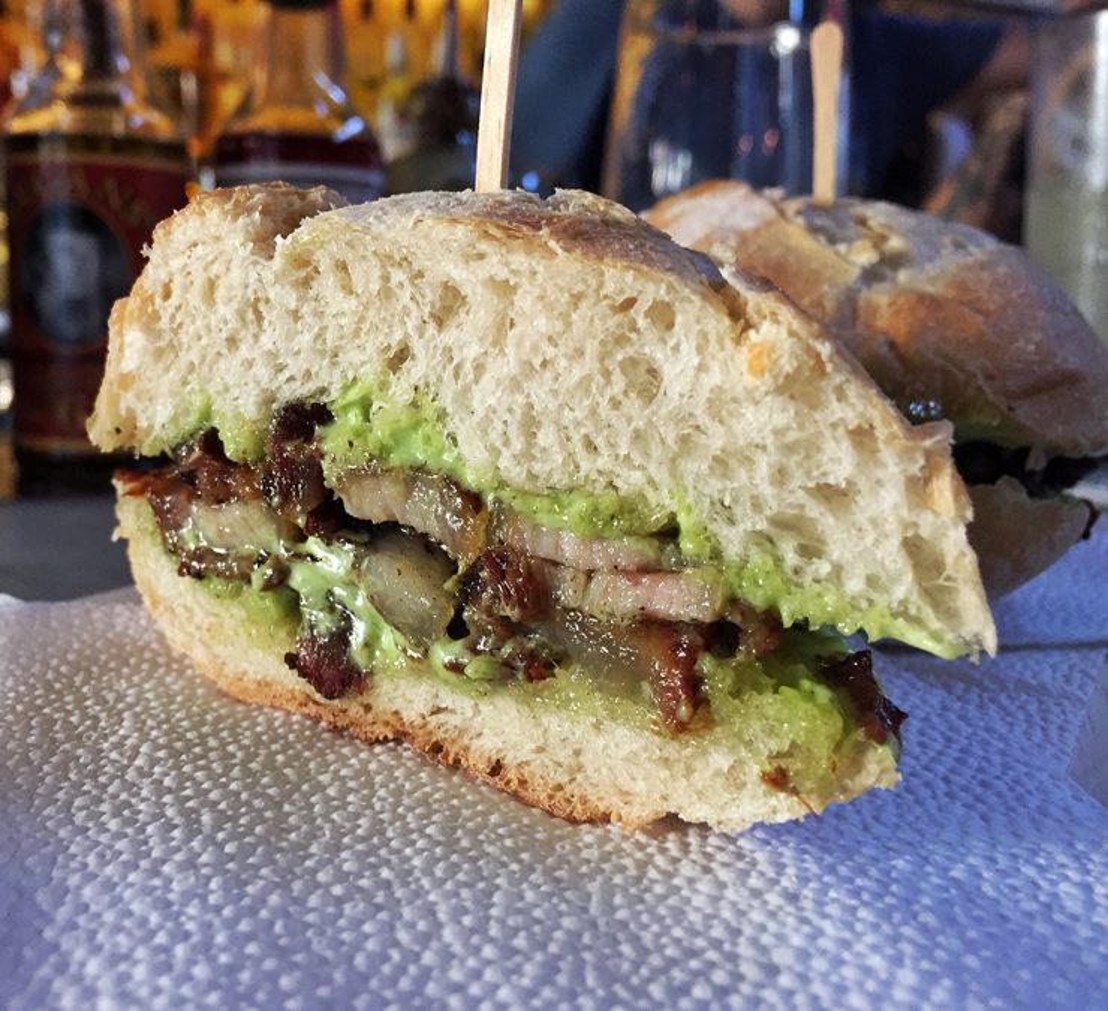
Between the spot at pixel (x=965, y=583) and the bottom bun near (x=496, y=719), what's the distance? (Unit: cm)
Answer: ~6.0 centimeters
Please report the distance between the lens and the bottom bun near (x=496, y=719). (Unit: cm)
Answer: ~18.3 centimeters
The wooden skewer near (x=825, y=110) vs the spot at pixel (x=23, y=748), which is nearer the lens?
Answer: the spot at pixel (x=23, y=748)
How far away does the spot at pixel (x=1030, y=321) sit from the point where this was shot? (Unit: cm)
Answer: ~22.2 centimeters
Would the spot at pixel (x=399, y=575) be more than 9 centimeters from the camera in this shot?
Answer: yes
